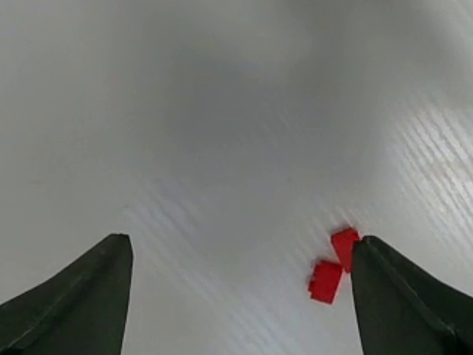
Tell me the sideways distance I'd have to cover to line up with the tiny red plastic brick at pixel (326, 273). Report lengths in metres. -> right by 0.035 meters
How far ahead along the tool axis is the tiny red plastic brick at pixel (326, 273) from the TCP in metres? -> 0.044 meters
